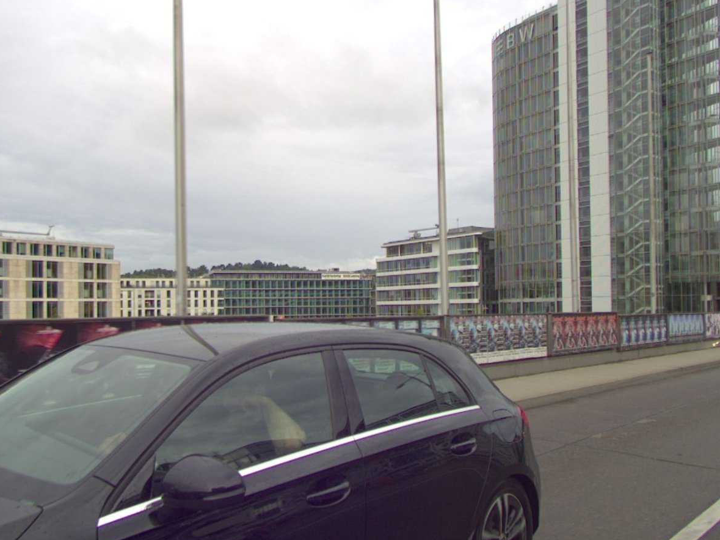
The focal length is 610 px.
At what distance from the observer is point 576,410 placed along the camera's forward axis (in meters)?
9.15

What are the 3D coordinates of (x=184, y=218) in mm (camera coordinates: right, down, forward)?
(-2164, -613, 7210)

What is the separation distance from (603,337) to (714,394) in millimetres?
4691

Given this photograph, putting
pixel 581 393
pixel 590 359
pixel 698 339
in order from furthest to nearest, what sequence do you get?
pixel 698 339 > pixel 590 359 > pixel 581 393

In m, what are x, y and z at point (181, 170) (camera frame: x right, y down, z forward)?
(-2.19, -1.18, 7.20)

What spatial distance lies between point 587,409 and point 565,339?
4904 millimetres

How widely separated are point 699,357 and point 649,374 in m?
5.10

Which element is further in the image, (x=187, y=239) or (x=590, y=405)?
(x=590, y=405)

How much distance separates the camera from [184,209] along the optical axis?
23.7 feet

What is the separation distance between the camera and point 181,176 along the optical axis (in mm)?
7181

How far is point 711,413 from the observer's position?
30.2 feet

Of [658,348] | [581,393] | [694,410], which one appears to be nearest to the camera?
[694,410]

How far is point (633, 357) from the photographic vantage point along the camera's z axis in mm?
17164

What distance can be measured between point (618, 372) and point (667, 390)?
1382 millimetres

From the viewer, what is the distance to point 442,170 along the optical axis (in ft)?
38.3

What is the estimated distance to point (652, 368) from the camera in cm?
1416

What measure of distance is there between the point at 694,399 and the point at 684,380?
9.93ft

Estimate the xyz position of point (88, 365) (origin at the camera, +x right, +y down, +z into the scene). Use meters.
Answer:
(-1.40, 0.47, 2.94)

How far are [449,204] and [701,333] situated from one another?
46.4 ft

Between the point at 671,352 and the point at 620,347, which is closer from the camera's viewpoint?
the point at 620,347

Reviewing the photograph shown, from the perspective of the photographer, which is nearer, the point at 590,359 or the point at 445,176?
the point at 445,176

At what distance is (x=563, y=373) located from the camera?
12837mm

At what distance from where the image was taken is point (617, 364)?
594 inches
